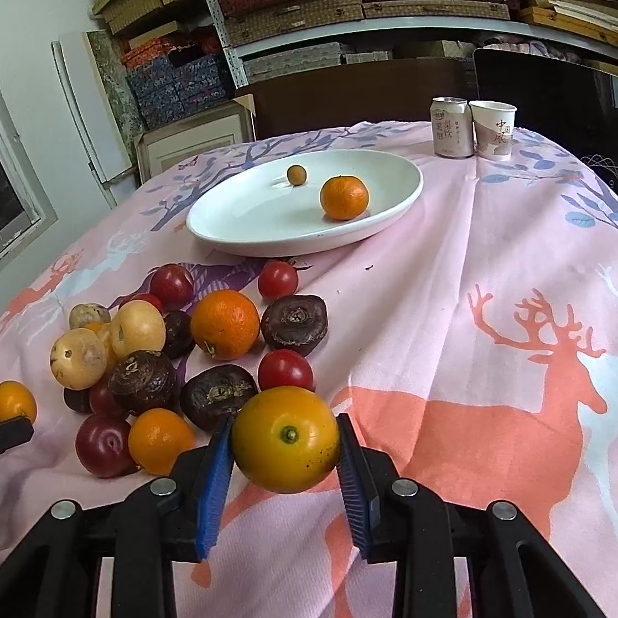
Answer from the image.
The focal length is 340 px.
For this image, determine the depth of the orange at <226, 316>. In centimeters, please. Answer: 20.6 cm.
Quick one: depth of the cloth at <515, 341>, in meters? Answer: 0.175 m.
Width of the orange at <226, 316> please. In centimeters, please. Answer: 4.4 cm.
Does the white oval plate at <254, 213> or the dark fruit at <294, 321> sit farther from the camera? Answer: The white oval plate.
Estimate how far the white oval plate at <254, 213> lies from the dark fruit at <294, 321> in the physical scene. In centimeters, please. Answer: 21.7 cm.
